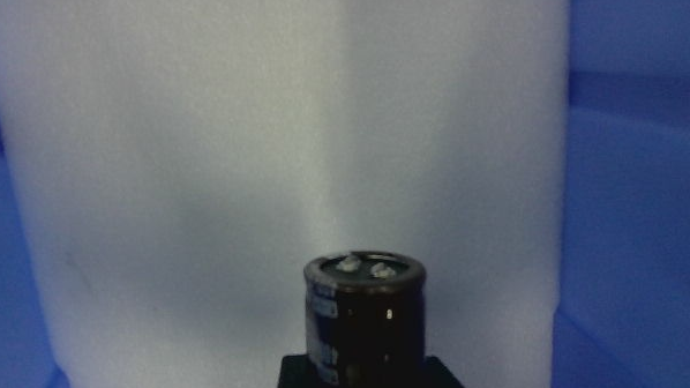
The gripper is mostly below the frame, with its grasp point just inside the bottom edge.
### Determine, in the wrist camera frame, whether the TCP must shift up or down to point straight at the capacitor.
up

